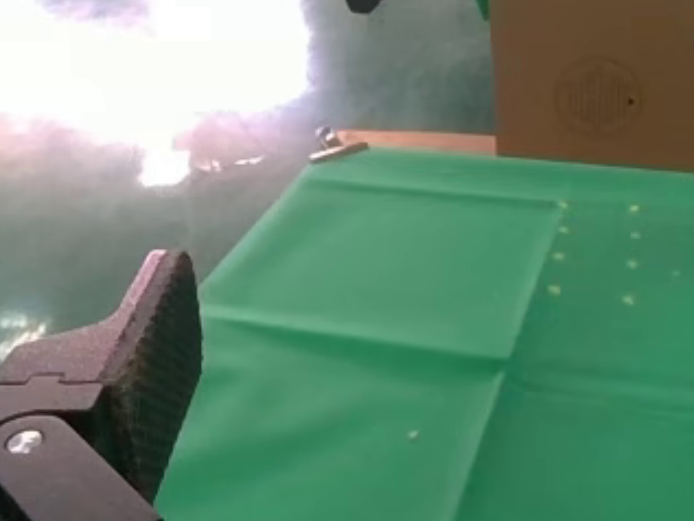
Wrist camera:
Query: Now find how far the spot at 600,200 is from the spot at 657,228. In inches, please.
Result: 2.9 inches.
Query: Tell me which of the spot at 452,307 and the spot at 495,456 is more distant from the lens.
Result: The spot at 452,307.
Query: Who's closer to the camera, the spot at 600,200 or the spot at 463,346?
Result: The spot at 463,346.
